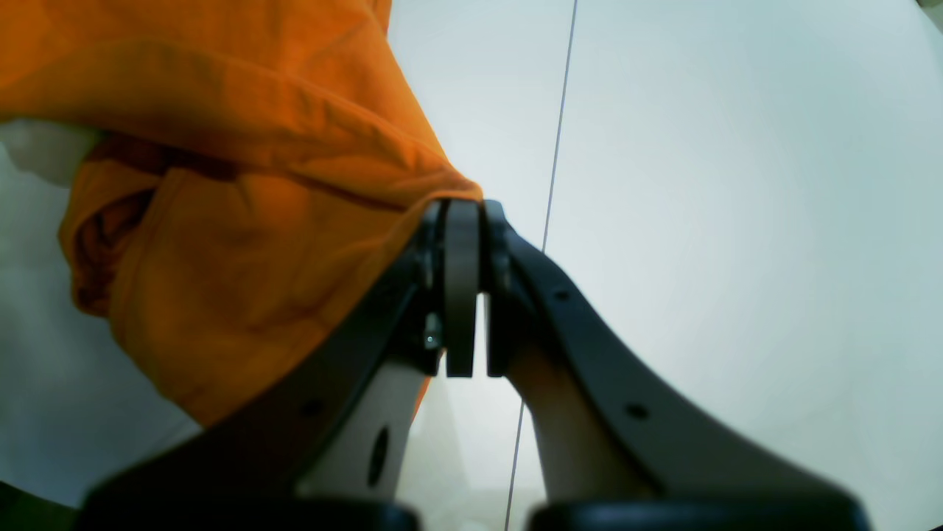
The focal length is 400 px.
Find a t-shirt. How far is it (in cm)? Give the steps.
Pixel: (222, 222)
Endpoints: (59, 235), (401, 70)
Size in the image = sqrt((401 - 59)**2 + (235 - 70)**2) = 380 px
True size ~ 16.4 cm
Distance = focal length * true size / size in the image = 400 * 16.4 / 380 = 17.3 cm
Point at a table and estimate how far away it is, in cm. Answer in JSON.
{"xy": [736, 222], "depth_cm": 26.2}
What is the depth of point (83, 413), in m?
0.198
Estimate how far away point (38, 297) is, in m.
0.197
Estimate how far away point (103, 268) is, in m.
0.180
